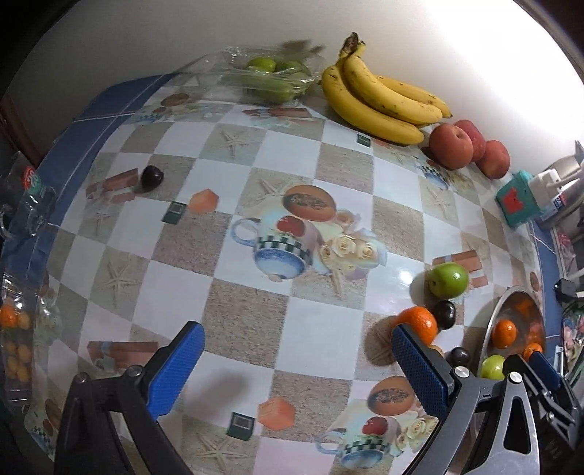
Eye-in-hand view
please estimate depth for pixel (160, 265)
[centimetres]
Approximately 17.8 centimetres
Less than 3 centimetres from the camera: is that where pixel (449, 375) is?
No
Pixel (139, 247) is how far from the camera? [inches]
Approximately 7.1 inches
